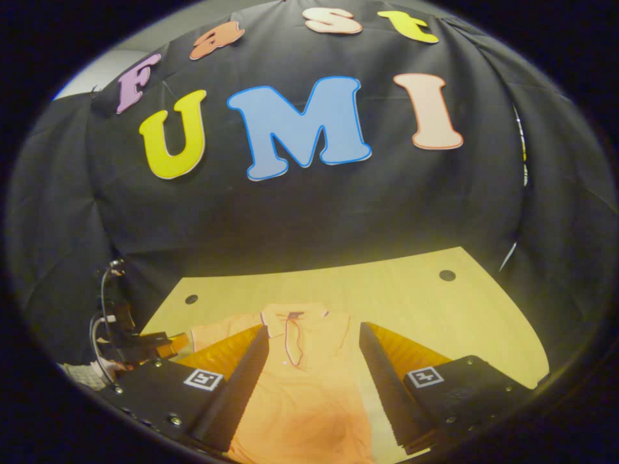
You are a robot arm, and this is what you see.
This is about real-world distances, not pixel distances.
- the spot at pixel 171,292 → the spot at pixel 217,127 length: 68.0 centimetres
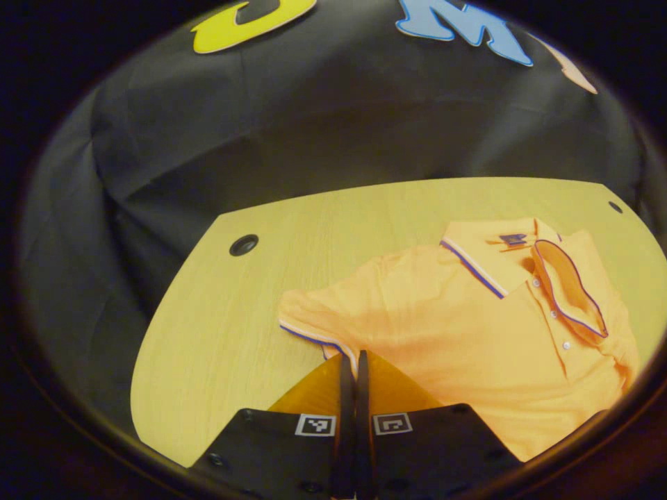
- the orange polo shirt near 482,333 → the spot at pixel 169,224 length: 75.8 centimetres
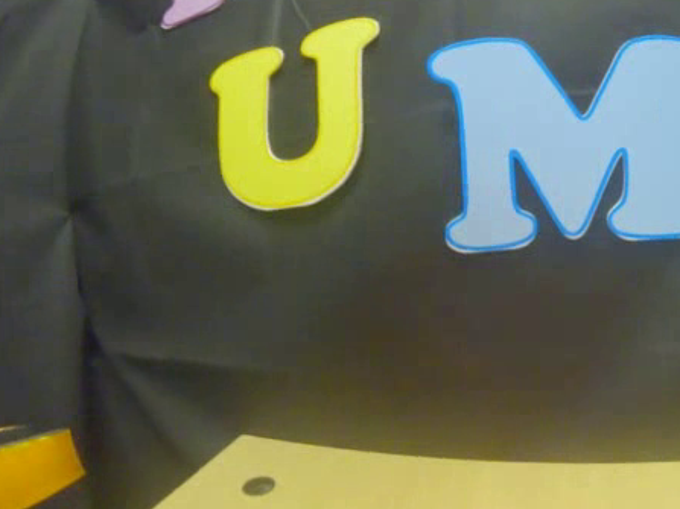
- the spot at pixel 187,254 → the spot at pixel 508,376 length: 39.4 centimetres
